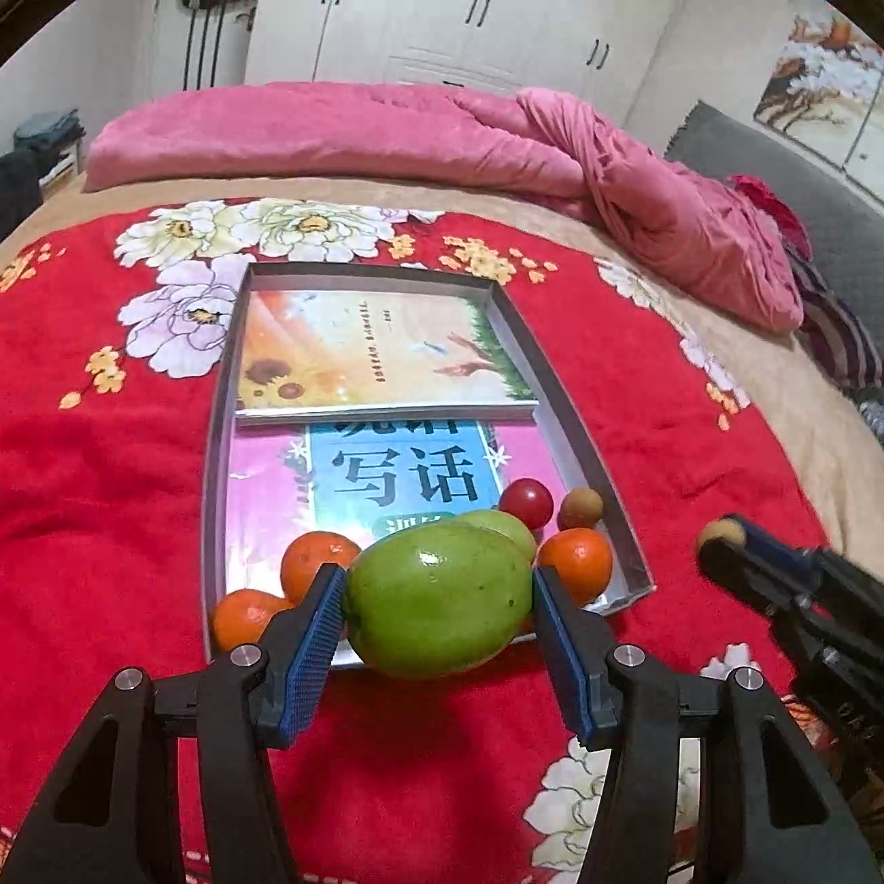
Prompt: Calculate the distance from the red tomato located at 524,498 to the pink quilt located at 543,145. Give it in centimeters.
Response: 75.5 cm

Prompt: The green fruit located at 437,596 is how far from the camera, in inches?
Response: 3.8 in

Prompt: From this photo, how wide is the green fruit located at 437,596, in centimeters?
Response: 4.9 cm

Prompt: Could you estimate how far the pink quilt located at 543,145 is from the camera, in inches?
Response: 24.2 in

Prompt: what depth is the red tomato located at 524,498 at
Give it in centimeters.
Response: 22.6 cm

